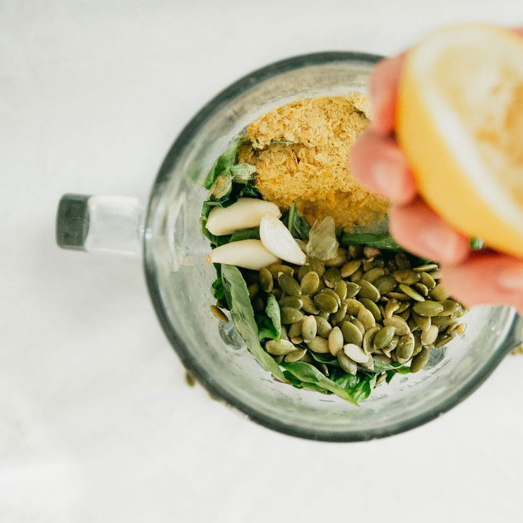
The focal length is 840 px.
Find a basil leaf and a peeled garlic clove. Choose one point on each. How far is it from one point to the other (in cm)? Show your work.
Basil leaf: pixel (246, 318), depth ≈ 32.9 cm
Peeled garlic clove: pixel (239, 216), depth ≈ 33.6 cm
Offset across the image ≈ 4.1 cm
Depth offset = 33.6 - 32.9 = 0.7 cm
Distance = sqrt(offset across the image^2 + depth offset^2) = sqrt(4.1^2 + 0.7^2) = 4.2 cm
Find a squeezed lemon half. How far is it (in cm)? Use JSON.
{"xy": [499, 144], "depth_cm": 24.4}
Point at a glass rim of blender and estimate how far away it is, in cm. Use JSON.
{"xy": [180, 343], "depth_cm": 30.8}
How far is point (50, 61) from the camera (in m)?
0.378
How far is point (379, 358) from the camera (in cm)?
34.2
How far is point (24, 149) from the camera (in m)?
0.377
